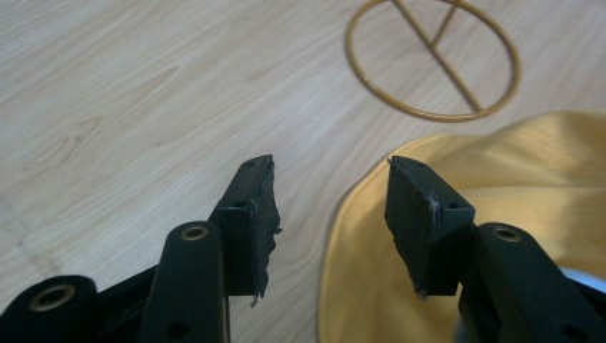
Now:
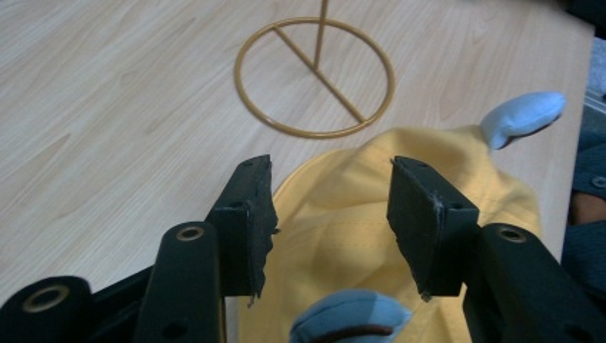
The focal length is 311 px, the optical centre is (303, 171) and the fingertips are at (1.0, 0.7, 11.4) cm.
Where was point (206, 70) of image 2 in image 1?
[317, 29]
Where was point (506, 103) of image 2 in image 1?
out of view
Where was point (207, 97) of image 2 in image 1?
[315, 56]
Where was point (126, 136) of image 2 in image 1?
[229, 79]
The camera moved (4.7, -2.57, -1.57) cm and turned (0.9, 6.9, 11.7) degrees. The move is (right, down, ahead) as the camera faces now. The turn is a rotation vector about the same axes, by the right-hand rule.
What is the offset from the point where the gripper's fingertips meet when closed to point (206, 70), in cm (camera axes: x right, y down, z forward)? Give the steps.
Match in image 1: (317, 29)
Lens distortion: small
With the camera's turn undone = (317, 29) rotated by (-0.9, -6.9, -11.7) degrees = (251, 38)
Disparity in x = 251 - 206 = 45 px
Pixels from centre = 251 - 303 = -52 px
Depth = (focal length * move right - pixels from centre * move ahead) / disparity = (311 * 4.7 - (-52) * (-1.57)) / 45 = (1461.7 - 81.64) / 45 = 1380.06 / 45 = 30.7 cm
Right of the camera = (x - centre x) * depth / focal length = (206 - 303) * 30.7 / 311 = -9.6 cm
Down from the camera = (y - centre y) * depth / focal length = (70 - 171) * 30.7 / 311 = -10.0 cm
From the fingertips = (right, down, depth) - fingertips = (-9.6, -10.0, 30.7) - (1.0, 0.7, 11.4) = (-10.6, -10.7, 19.3) cm
Is that point where the fingertips would close? no
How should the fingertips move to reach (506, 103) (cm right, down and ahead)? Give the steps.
Match in image 1: out of view, so can't triangulate
Estimated depth: about 13.2 cm
Right of the camera = (x - centre x) * depth / focal length = (506 - 303) * 13.2 / 311 = 8.6 cm
Down from the camera = (y - centre y) * depth / focal length = (103 - 171) * 13.2 / 311 = -2.9 cm
From the fingertips = (right, down, depth) - fingertips = (8.6, -2.9, 13.2) - (1.0, 0.7, 11.4) = (7.6, -3.6, 1.8) cm
Is that point where the fingertips would close? no
